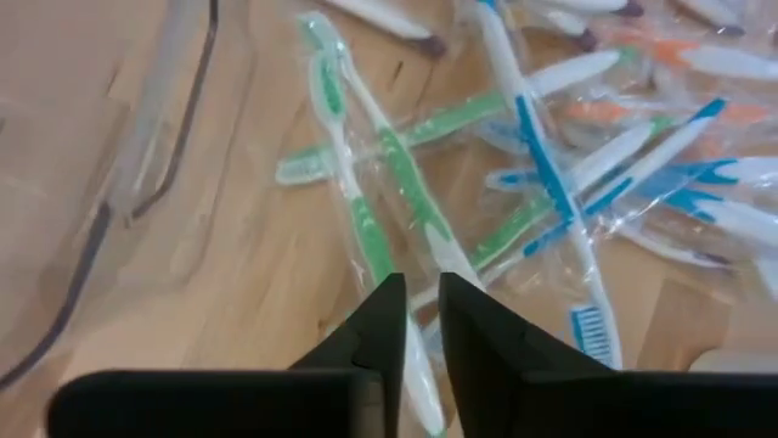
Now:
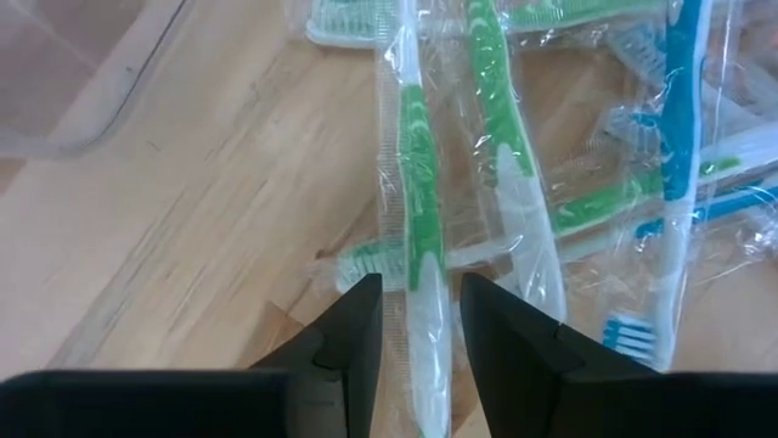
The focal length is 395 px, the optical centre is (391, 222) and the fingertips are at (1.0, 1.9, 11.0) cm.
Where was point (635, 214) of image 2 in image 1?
[522, 239]
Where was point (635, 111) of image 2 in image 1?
[506, 172]
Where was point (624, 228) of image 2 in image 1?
[517, 250]
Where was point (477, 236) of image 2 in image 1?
[425, 285]
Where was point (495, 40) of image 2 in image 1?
[402, 154]
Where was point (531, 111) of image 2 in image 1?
[438, 194]
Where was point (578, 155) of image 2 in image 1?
[475, 211]
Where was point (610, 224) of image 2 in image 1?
[509, 249]
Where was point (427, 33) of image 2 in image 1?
[356, 161]
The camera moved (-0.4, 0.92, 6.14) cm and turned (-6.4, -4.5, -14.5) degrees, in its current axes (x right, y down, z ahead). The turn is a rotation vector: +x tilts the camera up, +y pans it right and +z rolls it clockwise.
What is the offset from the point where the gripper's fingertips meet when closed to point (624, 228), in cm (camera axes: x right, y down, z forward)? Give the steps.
In image 1: (517, 250)
Lens distortion: small
Without the rotation = (517, 250) rotated by (6.4, 4.5, 14.5) degrees = (545, 242)
Shift in x = 545 - 624 = -79 px
Pixels from centre = 545 - 391 = 154 px
Depth = (focal length · move right - pixels from centre · move ahead) / shift = (395 · (-0.4) - 154 · 6.14) / (-79) = (-158 - 945.56) / (-79) = -1103.56 / (-79) = 14.0 cm
Right of the camera = (x - centre x) · depth / focal length = (624 - 391) · 14.0 / 395 = 8.3 cm
Down from the camera = (y - centre y) · depth / focal length = (228 - 222) · 14.0 / 395 = 0.2 cm
From the fingertips = (right, down, depth) - fingertips = (8.3, 0.2, 14.0) - (1.0, 1.9, 11.0) = (7.3, -1.7, 3.0) cm
Between the fingers? no
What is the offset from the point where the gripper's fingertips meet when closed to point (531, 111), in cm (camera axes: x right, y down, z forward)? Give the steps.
In image 1: (438, 194)
Lens distortion: small
Without the rotation = (438, 194) rotated by (6.4, 4.5, 14.5) degrees = (482, 166)
Shift in y = 166 - 111 = 55 px
Pixels from centre = 166 - 222 = -56 px
Depth = (focal length · move down - pixels from centre · move ahead) / shift = (395 · 0.92 - (-56) · 6.14) / 55 = (363.4 - (-343.84)) / 55 = 707.24 / 55 = 12.9 cm
Right of the camera = (x - centre x) · depth / focal length = (531 - 391) · 12.9 / 395 = 4.6 cm
Down from the camera = (y - centre y) · depth / focal length = (111 - 222) · 12.9 / 395 = -3.6 cm
From the fingertips = (right, down, depth) - fingertips = (4.6, -3.6, 12.9) - (1.0, 1.9, 11.0) = (3.6, -5.5, 1.9) cm
Between the fingers? no
